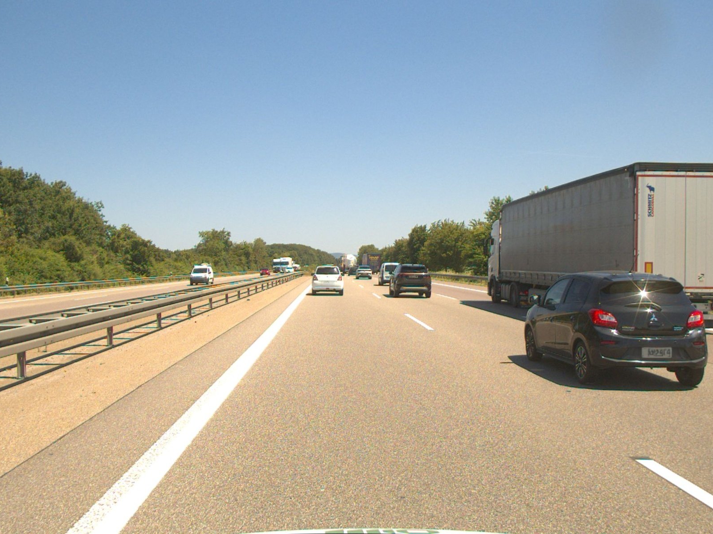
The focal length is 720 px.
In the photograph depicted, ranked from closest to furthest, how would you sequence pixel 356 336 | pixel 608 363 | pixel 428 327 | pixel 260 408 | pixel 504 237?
pixel 260 408 < pixel 608 363 < pixel 356 336 < pixel 428 327 < pixel 504 237

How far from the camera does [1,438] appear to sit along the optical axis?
639 cm

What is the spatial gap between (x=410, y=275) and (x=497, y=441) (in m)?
28.9

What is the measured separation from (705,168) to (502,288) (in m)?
14.7

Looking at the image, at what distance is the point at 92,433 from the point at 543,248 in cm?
2077

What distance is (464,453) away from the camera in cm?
596

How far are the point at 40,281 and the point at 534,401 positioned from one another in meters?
60.6

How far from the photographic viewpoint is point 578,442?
6.40m

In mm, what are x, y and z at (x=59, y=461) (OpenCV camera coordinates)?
(-2329, 1459, 5620)

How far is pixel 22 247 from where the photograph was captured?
68295 mm

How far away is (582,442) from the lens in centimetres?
637

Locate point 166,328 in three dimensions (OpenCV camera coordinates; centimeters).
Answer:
(-466, 144, 1759)

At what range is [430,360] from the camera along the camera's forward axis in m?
11.9

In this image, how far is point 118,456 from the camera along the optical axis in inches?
226

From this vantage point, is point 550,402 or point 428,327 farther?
point 428,327

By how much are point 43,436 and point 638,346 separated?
642cm

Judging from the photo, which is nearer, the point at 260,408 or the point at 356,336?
the point at 260,408

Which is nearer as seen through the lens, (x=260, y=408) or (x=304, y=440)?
(x=304, y=440)

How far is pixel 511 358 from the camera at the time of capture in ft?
39.9

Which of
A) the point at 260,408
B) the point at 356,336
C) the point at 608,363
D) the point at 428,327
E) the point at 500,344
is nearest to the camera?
the point at 260,408

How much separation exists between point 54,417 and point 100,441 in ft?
4.23

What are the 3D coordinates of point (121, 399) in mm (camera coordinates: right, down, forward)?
(-2714, 1465, 8286)

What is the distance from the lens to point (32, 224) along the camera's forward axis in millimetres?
74962
